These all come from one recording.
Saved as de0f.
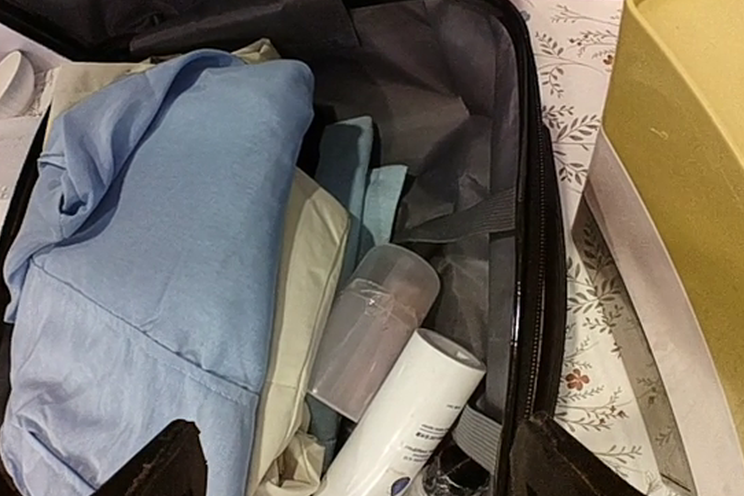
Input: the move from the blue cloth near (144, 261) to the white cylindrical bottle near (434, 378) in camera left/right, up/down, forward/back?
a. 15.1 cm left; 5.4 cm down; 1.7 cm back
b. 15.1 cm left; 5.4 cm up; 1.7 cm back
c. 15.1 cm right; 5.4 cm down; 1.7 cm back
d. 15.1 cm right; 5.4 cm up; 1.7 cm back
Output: c
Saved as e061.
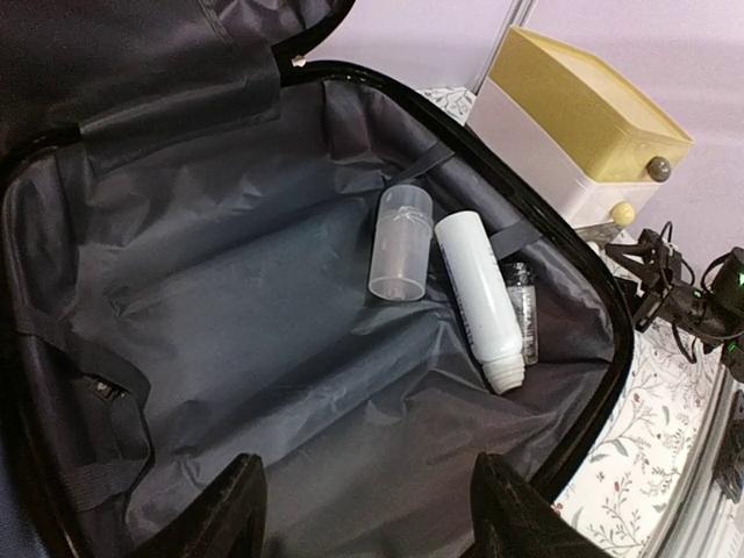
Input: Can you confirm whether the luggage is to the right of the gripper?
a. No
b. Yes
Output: a
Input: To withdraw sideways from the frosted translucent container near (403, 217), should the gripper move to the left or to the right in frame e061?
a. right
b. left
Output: b
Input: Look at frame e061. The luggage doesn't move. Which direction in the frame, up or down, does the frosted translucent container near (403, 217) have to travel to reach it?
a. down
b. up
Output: a
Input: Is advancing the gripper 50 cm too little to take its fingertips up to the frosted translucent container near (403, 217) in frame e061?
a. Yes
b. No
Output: b
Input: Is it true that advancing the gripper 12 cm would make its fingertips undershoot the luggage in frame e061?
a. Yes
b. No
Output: a
